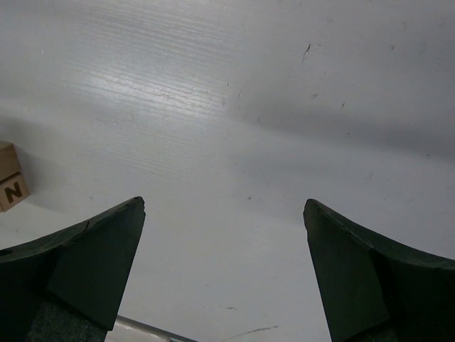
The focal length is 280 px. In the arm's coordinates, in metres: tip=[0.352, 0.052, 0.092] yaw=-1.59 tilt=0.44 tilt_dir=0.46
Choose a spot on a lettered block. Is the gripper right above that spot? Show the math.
Lettered block: at (13, 188)
Spot straight below the gripper: (249, 146)
Gap right in the image ≈ -0.238 m
Gap up in the image ≈ -0.061 m
Image right, in the arm's axes = (cos(yaw), sin(yaw)) = (cos(-1.59), sin(-1.59)) = (-0.019, -1.000)
Image up, in the arm's axes = (-sin(yaw), cos(yaw)) = (1.000, -0.019)
Move = gap right × image right + gap up × image up = -0.238 × (-0.019, -1.000) + (-0.061) × (1.000, -0.019) = (-0.056, 0.239) m
New position = tip + move = (0.352, 0.052) + (-0.056, 0.239) = (0.296, 0.291) m
Length of the move = √((-0.056)² + 0.239²) = 0.245 m
Lined up (within 0.02 m)? 0.245 ≥ 0.02, so no
